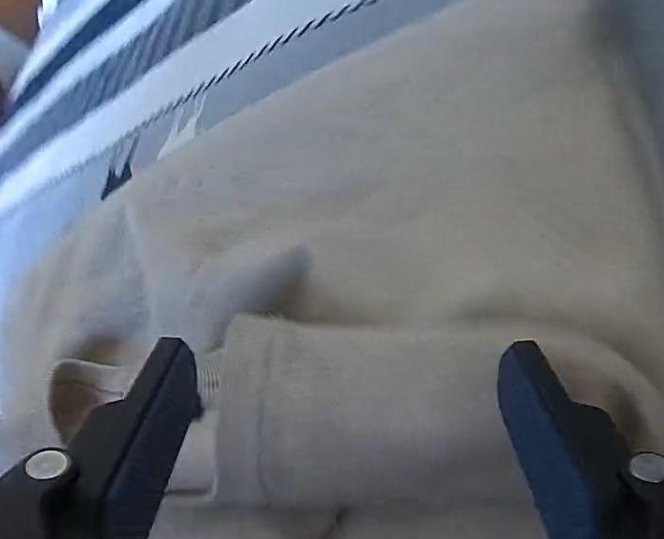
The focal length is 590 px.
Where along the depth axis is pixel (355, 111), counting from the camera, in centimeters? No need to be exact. 27
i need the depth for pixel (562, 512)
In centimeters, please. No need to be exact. 8
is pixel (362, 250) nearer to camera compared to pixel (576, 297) No.
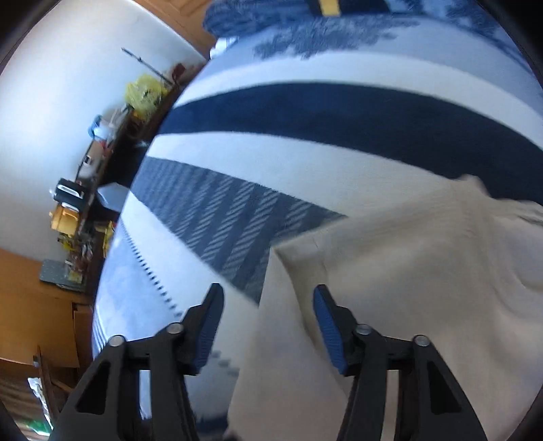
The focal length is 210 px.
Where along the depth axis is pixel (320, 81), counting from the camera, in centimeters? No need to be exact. 20
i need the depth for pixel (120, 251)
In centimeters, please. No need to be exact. 33
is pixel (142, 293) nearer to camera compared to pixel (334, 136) No.
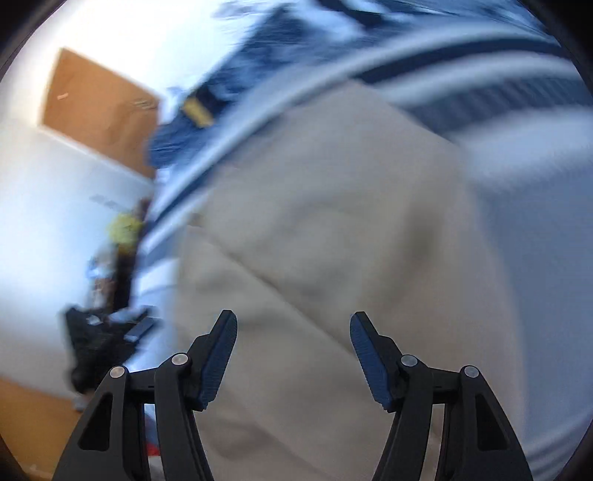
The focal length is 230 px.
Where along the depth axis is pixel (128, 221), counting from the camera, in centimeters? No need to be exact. 136
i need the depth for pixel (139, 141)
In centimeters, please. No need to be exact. 169
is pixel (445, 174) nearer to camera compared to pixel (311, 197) Yes.
